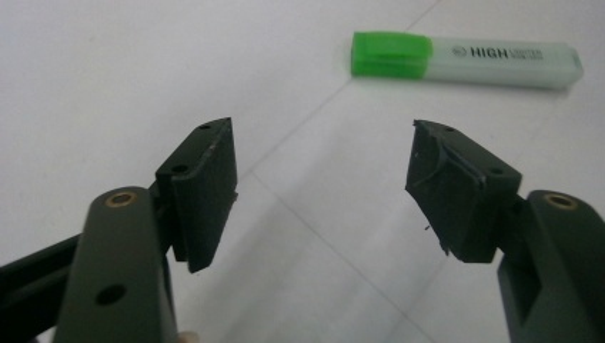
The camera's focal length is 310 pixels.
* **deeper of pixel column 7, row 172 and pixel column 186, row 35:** Pixel column 186, row 35.
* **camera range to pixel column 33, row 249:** 13 centimeters.
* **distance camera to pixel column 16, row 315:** 6 centimeters.
